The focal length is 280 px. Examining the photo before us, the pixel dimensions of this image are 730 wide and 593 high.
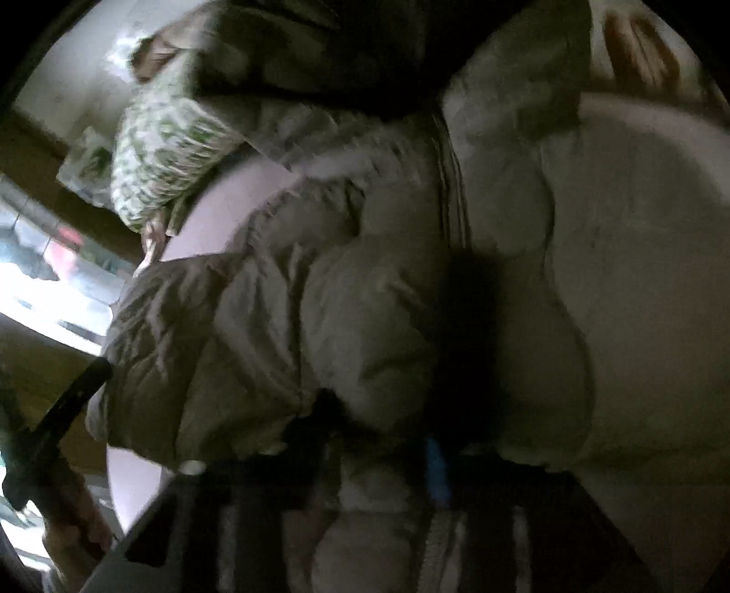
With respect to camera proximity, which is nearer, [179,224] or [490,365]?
[490,365]

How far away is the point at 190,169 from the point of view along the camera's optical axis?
327 millimetres

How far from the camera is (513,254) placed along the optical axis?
4.78 inches

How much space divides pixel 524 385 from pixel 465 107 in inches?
6.96

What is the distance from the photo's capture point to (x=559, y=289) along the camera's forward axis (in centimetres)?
10.4

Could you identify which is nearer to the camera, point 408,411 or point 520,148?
point 408,411

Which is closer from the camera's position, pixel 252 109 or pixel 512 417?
pixel 512 417

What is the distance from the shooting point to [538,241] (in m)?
0.12

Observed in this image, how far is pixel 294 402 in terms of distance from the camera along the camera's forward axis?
0.427 ft

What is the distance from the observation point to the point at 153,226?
0.42 metres

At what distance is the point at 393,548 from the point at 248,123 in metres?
0.31

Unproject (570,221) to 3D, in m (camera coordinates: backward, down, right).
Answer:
(-0.108, -0.049, 0.100)

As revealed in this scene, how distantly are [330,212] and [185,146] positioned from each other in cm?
28.7

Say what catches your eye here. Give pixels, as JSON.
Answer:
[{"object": "jacket", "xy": [320, 310]}]

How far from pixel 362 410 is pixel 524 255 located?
10.2 cm

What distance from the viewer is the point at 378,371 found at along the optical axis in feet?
0.34

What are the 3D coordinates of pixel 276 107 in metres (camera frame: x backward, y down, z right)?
(-0.173, -0.173, -0.076)

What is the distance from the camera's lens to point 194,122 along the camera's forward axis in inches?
9.10
